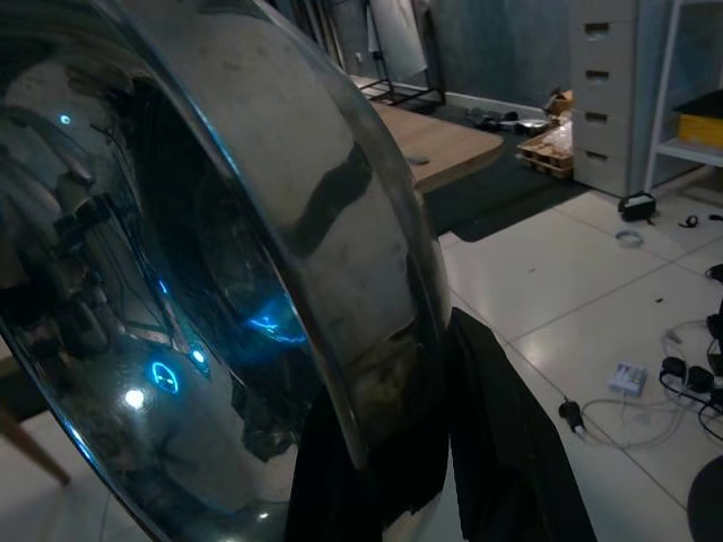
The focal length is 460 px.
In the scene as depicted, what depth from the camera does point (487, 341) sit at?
8.1cm

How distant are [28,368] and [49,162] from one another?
0.083m

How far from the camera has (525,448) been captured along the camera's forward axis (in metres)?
0.065

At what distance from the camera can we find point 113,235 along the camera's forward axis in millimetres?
163

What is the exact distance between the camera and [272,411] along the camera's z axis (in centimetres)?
16.5

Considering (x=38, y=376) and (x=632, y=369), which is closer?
(x=38, y=376)

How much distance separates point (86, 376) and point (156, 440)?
0.037 metres

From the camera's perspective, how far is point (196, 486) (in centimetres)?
16.8

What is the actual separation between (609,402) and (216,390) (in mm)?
1031

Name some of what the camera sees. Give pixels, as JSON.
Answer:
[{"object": "bowl", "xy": [192, 282]}]

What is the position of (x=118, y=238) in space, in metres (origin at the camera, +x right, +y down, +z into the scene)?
(-0.087, -0.010, 0.164)

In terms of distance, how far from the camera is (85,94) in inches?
4.72

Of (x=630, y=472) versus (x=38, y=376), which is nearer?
(x=38, y=376)

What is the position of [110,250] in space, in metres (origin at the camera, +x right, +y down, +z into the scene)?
(-0.091, -0.006, 0.166)

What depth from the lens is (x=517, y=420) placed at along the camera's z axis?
0.068 meters

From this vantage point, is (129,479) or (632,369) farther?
(632,369)

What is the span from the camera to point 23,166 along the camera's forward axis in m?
0.143
